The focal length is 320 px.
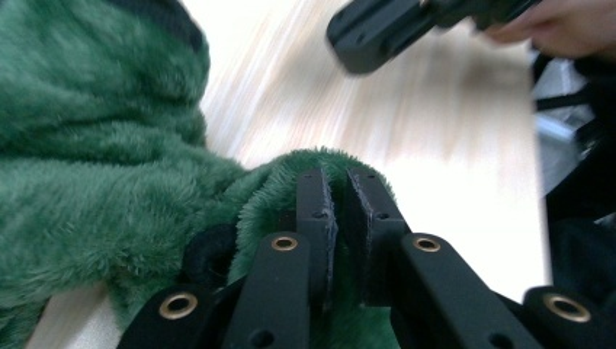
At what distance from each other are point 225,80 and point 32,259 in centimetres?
13.5

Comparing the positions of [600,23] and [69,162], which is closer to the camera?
[69,162]

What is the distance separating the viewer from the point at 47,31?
0.316 feet

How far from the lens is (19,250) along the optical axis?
8.4 cm

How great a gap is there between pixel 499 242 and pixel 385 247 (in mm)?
136

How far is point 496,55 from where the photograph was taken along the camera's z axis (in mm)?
266

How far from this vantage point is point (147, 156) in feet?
0.370

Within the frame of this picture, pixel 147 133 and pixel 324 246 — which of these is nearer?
pixel 324 246

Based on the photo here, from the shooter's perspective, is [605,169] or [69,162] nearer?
[69,162]

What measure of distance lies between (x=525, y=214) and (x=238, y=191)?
182 millimetres

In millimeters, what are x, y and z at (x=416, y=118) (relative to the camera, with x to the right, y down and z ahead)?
(72, -38, 211)

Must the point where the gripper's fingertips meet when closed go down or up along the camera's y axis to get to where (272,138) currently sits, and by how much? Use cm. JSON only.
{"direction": "up", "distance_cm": 2.8}

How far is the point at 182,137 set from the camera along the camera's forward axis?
0.131 meters

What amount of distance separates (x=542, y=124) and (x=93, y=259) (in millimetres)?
1594

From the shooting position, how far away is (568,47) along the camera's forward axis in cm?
19.0

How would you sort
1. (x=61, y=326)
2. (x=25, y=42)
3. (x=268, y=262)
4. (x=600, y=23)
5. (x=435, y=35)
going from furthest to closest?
1. (x=435, y=35)
2. (x=600, y=23)
3. (x=61, y=326)
4. (x=25, y=42)
5. (x=268, y=262)

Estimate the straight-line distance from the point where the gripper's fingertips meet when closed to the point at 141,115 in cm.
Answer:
7.7

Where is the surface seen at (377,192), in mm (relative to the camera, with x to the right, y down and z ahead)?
(20, 5, 90)

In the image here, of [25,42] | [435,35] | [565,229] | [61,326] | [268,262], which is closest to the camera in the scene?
[268,262]

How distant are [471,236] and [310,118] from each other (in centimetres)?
11.5

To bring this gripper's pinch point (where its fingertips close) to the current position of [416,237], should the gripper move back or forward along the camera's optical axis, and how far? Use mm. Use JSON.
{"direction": "back", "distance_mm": 40}

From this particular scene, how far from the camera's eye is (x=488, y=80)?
0.248 meters

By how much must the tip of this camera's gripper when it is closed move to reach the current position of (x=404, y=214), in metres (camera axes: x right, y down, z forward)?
(0.044, 0.015, 0.061)

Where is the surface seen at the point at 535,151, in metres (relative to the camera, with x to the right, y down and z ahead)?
(0.161, -0.016, 0.222)

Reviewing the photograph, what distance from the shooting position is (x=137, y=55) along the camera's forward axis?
105mm

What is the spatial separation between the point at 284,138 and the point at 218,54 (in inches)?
2.87

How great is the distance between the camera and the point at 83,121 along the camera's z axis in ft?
0.341
